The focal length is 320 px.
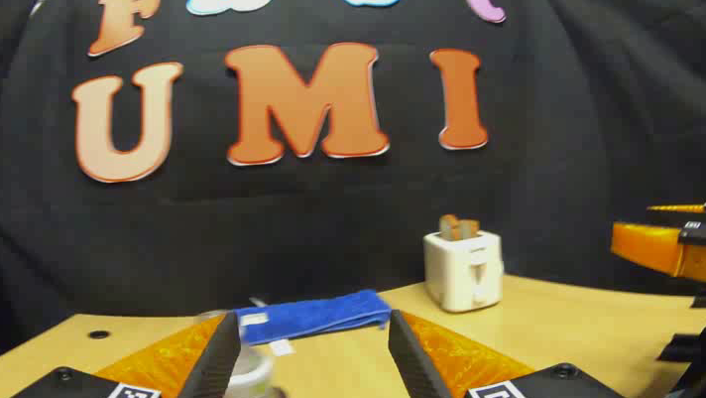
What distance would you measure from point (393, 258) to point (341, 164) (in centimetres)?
26.1

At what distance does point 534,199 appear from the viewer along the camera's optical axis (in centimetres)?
69.6

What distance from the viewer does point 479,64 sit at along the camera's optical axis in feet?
2.287

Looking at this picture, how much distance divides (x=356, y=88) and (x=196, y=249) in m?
0.519

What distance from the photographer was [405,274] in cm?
70.1

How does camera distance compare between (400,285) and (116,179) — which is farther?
(400,285)

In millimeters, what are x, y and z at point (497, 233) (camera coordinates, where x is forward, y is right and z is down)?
(715, 353, 99)

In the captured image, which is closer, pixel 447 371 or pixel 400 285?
pixel 447 371

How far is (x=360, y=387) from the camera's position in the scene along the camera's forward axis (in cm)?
34.5

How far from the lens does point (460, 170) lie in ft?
2.333

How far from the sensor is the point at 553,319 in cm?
45.2

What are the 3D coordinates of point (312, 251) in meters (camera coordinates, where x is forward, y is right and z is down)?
(0.655, -0.082, 0.126)

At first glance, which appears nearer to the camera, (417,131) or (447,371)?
(447,371)

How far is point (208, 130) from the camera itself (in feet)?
1.940

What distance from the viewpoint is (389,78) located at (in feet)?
2.181

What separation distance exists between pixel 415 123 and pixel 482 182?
224mm

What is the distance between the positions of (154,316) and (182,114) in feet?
1.713

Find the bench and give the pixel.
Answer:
(570, 331)
